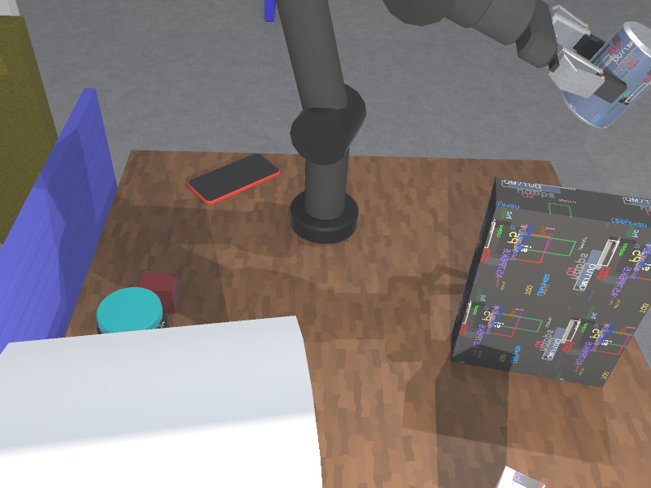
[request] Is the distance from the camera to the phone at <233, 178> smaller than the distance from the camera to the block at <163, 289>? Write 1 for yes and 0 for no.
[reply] 0
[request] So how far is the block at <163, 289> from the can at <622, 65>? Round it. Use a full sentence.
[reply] The distance from the block at <163, 289> to the can at <622, 65> is 0.65 metres.
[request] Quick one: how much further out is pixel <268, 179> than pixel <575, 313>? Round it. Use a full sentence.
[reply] The range offset of pixel <268, 179> beyond pixel <575, 313> is 0.39 metres.
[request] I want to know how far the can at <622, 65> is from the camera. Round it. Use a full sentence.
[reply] The picture puts the can at <622, 65> at a depth of 0.73 metres.
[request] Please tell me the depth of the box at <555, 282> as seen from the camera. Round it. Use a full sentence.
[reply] The box at <555, 282> lies at roughly 0.75 metres from the camera.
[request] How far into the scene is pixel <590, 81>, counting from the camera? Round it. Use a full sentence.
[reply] The distance from the camera to pixel <590, 81> is 0.71 metres.
